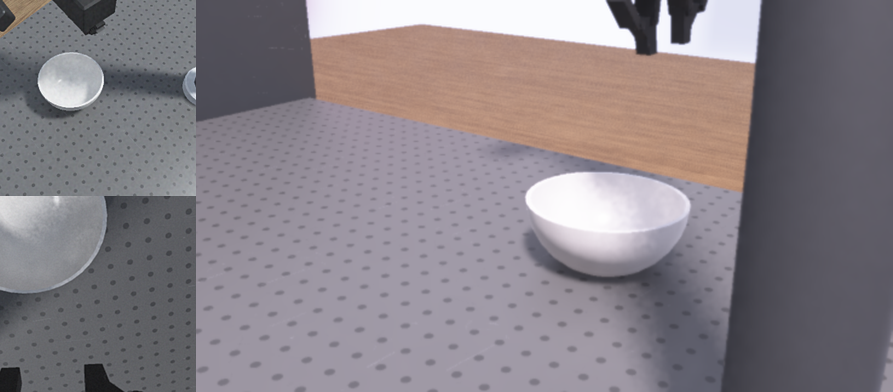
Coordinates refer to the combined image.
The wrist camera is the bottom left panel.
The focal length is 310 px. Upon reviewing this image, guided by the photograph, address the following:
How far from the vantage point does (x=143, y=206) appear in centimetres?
28.5

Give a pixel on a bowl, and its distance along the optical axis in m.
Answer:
(22, 213), 0.264 m

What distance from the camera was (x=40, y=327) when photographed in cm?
34.5

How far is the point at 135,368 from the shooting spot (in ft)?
1.35

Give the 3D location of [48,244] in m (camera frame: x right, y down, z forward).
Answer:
(-0.045, -0.044, 0.278)

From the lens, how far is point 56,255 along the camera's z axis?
274mm

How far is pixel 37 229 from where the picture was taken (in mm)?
275

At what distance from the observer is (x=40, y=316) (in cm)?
33.6

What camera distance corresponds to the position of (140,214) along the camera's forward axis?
0.950 ft

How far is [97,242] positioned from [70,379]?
22.0 centimetres

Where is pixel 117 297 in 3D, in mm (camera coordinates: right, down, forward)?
(21, 4, 341)

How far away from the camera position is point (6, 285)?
25.3cm
